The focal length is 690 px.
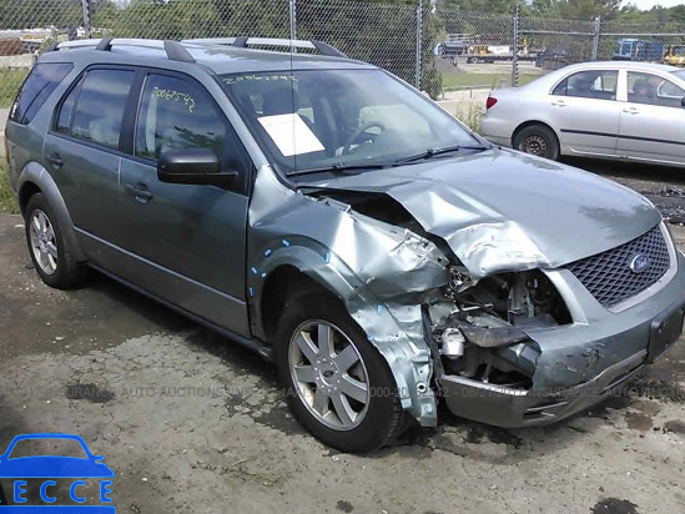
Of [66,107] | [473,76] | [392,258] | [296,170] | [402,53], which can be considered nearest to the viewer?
[392,258]

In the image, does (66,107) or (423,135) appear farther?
(66,107)

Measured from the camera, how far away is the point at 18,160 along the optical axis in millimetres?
5392

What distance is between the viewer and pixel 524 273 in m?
2.99

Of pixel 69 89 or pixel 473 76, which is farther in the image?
pixel 473 76

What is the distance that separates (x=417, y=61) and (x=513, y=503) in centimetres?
970

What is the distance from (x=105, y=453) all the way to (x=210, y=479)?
583 millimetres

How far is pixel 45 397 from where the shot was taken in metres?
3.82

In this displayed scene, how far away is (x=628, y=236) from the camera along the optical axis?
3.22 metres

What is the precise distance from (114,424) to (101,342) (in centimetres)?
106

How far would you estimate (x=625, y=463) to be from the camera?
10.4 ft

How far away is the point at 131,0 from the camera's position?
9.16 m

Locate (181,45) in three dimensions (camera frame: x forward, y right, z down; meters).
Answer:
(4.32, -1.01, -1.33)

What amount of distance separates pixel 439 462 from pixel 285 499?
0.74m

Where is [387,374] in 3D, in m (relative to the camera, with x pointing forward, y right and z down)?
(2.88, 0.19, 0.49)

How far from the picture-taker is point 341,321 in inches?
119

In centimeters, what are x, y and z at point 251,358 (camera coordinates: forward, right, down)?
(424, -56, 62)

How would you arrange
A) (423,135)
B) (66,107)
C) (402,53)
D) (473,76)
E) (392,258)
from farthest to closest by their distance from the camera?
(473,76)
(402,53)
(66,107)
(423,135)
(392,258)

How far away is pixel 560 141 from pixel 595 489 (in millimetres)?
7342

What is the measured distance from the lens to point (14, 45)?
1048 cm

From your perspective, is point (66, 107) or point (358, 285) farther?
point (66, 107)

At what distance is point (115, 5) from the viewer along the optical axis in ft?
29.2

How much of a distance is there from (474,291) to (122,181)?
232 centimetres
